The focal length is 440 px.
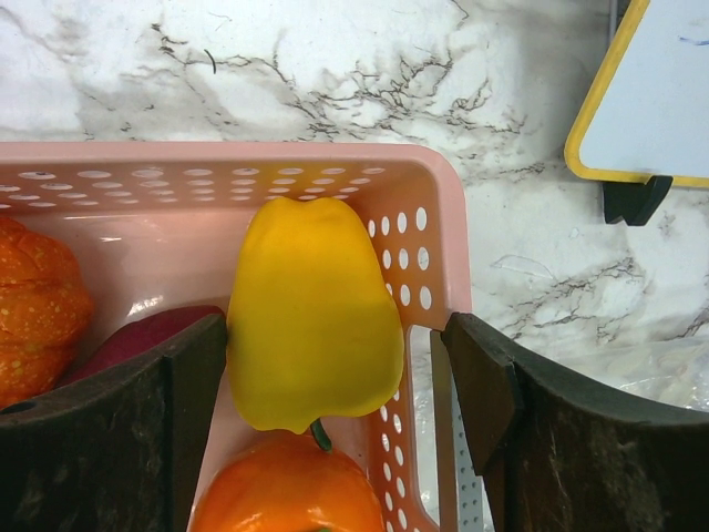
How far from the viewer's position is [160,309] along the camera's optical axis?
0.203 m

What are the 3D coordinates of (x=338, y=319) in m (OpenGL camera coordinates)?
(-0.007, -0.019, -0.159)

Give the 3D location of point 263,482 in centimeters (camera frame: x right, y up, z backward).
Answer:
(-3.6, -8.2, -16.5)

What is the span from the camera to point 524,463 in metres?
0.085

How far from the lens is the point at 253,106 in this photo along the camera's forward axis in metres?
0.207

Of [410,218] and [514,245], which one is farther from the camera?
[514,245]

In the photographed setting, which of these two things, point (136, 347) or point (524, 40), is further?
point (524, 40)

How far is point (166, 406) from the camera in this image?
0.326 feet

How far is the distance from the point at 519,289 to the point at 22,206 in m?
0.248

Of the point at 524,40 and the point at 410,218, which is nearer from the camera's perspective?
the point at 410,218

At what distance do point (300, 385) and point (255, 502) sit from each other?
0.050 m

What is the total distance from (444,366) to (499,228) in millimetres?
134

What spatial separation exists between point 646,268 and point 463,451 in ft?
0.755

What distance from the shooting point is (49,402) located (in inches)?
3.07

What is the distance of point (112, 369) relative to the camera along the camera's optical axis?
0.317 feet

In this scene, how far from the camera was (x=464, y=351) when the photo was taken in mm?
126

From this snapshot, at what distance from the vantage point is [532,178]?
257mm

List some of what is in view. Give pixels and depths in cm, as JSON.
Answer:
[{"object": "orange fruit", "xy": [288, 488], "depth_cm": 16.5}, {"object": "basket wall", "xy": [425, 276], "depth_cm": 15.2}, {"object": "yellow pepper", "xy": [314, 320], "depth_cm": 15.7}]
